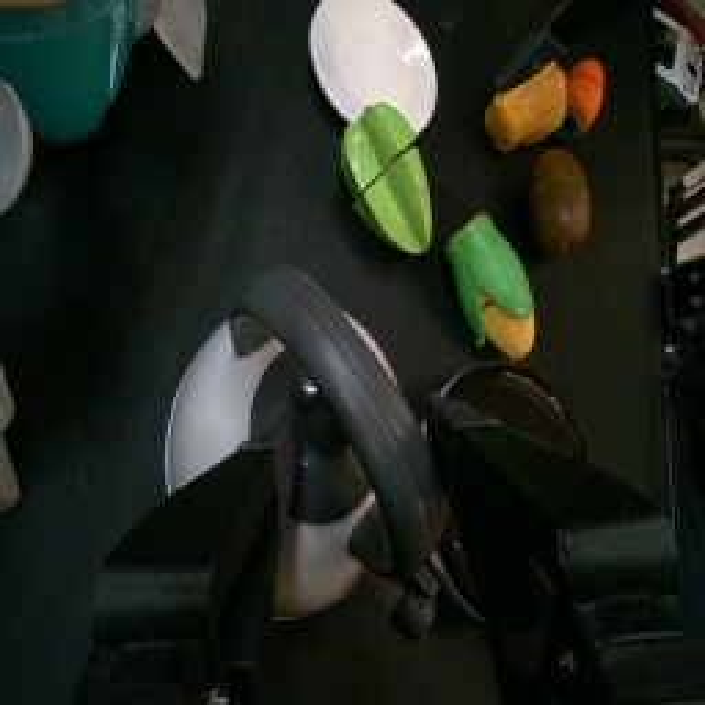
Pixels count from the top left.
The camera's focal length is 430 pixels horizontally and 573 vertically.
How far is the spot at pixel 309,152 away from the spot at pixel 634,587?
[1] 27.2 cm [2] 44.7 cm

1

camera to the spot at pixel 309,152 longer than camera to the spot at pixel 106,320?
[1] Yes [2] No

1

Of the spot at pixel 210,207 and the spot at pixel 442,276, which has the smaller depth?
[1] the spot at pixel 210,207 [2] the spot at pixel 442,276

1

Work out how far the spot at pixel 430,659 is from the camera's viewpoint.
[1] 75.1 cm [2] 25.0 cm [3] 130.2 cm [4] 43.3 cm

2

If you stretched a string from the spot at pixel 106,320 straight to the spot at pixel 210,207, how long would it be?
[1] 5.3 cm [2] 7.8 cm

2

depth from camera for the spot at pixel 684,331
[1] 7.8 cm [2] 37.1 cm [3] 17.1 cm

2

depth of the spot at pixel 634,587
[1] 32.5 cm [2] 7.1 cm [3] 15.2 cm

2

